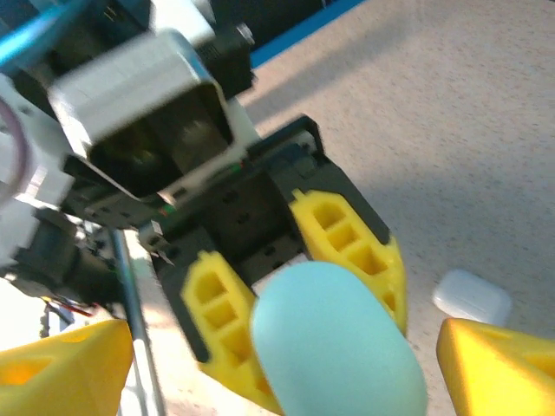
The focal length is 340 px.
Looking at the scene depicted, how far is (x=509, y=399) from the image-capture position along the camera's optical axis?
0.216 feet

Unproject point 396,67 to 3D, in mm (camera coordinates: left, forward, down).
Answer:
(-178, 509, -218)

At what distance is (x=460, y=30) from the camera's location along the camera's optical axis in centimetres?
50.5

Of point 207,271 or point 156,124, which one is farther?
point 207,271

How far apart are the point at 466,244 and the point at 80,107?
14.17 inches

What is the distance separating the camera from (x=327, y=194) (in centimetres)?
13.1

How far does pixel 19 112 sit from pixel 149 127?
0.543ft

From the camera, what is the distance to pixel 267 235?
0.559 ft

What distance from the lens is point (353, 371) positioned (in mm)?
89

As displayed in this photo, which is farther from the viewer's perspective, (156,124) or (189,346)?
(189,346)

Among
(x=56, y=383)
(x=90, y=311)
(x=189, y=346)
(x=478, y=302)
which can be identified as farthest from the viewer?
(x=90, y=311)

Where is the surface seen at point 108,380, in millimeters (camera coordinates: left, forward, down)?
(42, 83, 42)

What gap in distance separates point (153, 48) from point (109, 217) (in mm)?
189

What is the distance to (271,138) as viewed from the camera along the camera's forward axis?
6.01 inches

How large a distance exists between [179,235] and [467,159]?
37.0cm

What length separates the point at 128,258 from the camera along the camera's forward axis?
1.592 ft

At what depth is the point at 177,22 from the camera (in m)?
0.108
